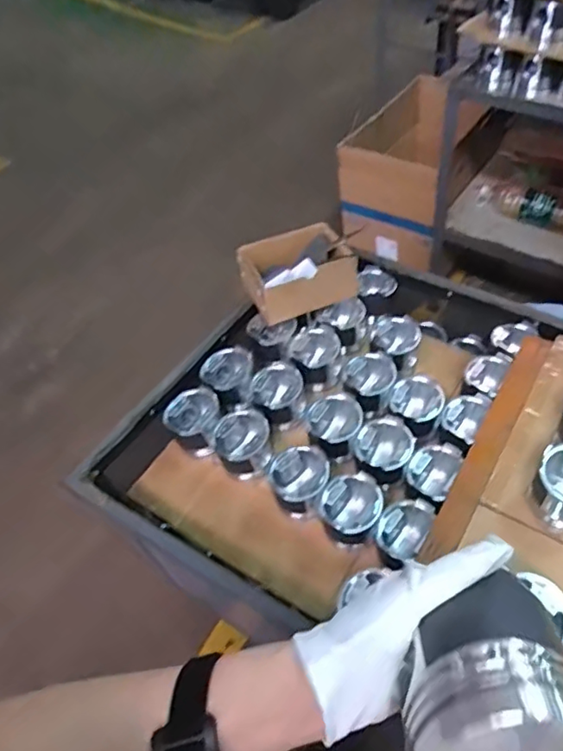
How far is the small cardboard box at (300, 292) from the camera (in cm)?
116.1
